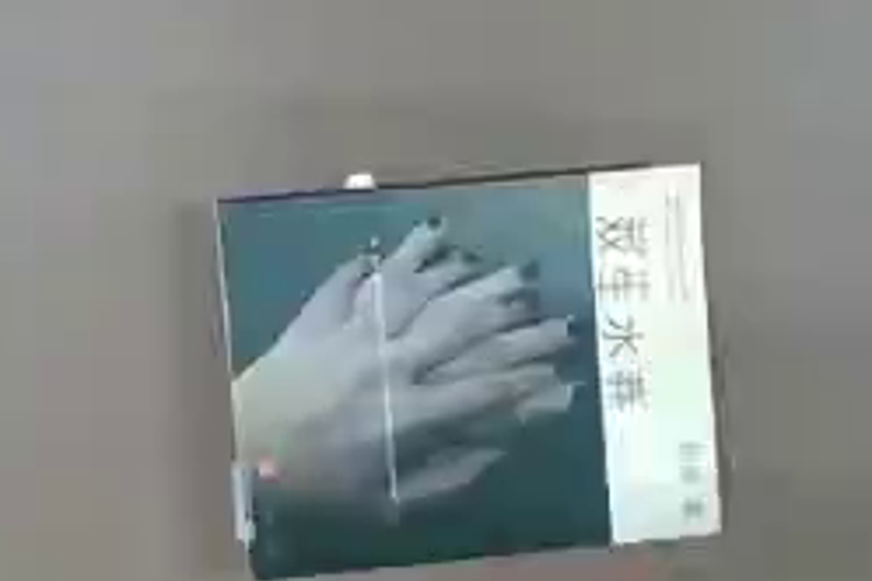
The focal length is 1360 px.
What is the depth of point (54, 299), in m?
0.60
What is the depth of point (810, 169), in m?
0.60
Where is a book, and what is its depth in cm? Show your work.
Location: (467, 358)
Edges: (231, 385), (709, 350)
Span in pixels = sqrt((709 - 231)**2 + (385 - 350)**2) = 479 px
Actual span ~ 21.0 cm
Depth = focal length * actual span / span in pixels = 1360 * 21.0 / 479 = 59.6 cm
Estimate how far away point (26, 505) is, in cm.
61.7
